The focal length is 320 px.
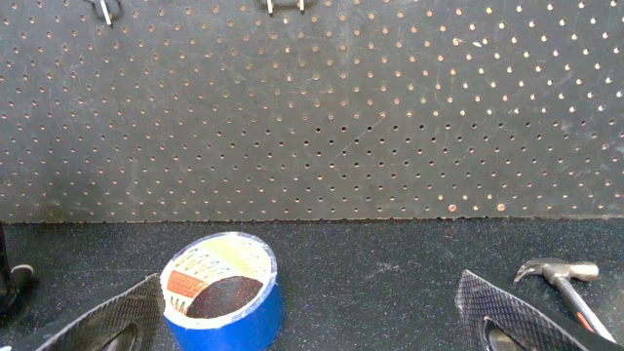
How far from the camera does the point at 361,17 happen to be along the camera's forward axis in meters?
0.283

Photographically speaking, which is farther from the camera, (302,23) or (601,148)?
(601,148)

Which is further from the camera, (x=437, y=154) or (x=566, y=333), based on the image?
(x=437, y=154)

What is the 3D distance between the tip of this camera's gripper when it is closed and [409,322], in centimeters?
18.8

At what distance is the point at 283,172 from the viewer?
0.343 m

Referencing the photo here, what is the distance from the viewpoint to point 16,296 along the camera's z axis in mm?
293

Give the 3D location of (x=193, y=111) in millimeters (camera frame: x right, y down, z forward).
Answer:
(-119, -68, 325)

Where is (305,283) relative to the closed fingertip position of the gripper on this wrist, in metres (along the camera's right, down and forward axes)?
(-0.004, 0.064, 0.189)

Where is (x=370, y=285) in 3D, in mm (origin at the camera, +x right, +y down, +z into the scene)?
(53, 95, 282)

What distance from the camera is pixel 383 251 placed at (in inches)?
12.51

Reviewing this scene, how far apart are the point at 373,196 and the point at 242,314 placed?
0.191 metres

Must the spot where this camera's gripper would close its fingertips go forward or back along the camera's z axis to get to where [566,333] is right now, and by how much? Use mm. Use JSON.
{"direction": "back", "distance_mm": 38}

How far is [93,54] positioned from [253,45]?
0.526 ft

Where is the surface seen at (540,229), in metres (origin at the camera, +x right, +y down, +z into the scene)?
(0.240, 0.054, 0.330)

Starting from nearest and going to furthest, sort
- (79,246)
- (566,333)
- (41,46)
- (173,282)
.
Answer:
(566,333)
(173,282)
(41,46)
(79,246)

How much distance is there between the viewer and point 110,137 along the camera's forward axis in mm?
342

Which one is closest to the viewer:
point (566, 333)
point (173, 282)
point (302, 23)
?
point (566, 333)

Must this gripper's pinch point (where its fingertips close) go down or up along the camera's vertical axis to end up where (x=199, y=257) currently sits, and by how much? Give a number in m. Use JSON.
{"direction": "down", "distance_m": 0.036}

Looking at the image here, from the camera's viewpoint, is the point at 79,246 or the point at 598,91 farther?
the point at 79,246

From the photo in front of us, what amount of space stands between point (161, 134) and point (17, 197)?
208 millimetres

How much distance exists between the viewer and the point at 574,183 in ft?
1.076

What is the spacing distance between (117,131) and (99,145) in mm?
29

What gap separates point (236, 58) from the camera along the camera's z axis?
303mm

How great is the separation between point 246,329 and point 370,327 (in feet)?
0.321

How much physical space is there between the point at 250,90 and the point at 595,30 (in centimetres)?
31.2

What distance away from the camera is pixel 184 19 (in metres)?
0.293

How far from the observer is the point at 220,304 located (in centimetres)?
27.4
